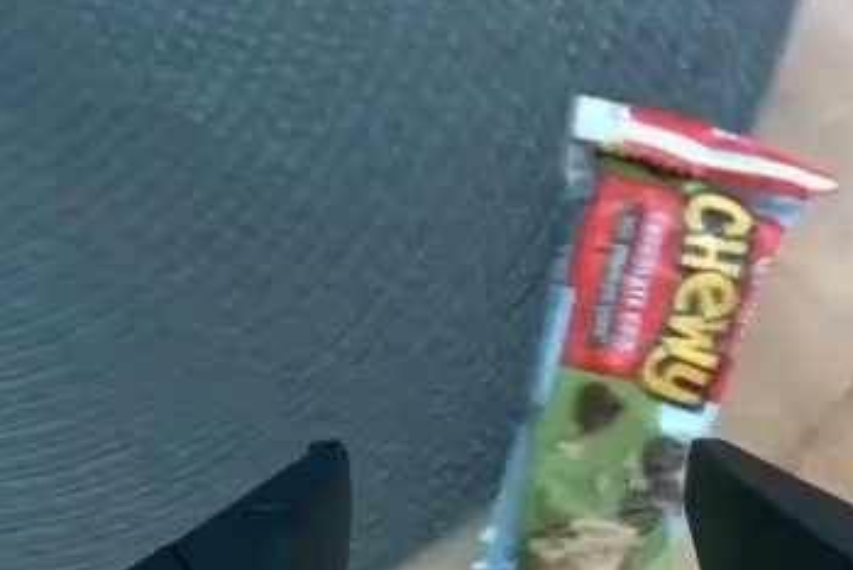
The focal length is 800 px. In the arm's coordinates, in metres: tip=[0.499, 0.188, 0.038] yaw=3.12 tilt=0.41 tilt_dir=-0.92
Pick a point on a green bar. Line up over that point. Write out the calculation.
Green bar: pixel (626, 475)
Spot straight below the gripper: (558, 458)
Offset right in the picture: about 0.010 m
Offset up in the picture: about -0.002 m
Picture right, in the arm's axes = (cos(yaw), sin(yaw)) = (cos(3.12), sin(3.12)) = (-1.000, 0.022)
Picture up, in the arm's axes = (-sin(yaw), cos(yaw)) = (-0.022, -1.000)
Move = offset right * picture right + offset up * picture up = 0.010 * (-1.000, 0.022) + (-0.002) * (-0.022, -1.000) = (-0.010, 0.002) m
Goal = tip + move = (0.499, 0.188) + (-0.010, 0.002) = (0.489, 0.190) m
Length of the move = sqrt((-0.010)^2 + 0.002^2) = 0.010 m
Lined up before the move (within 0.02 m)? 0.010 < 0.02, so yes
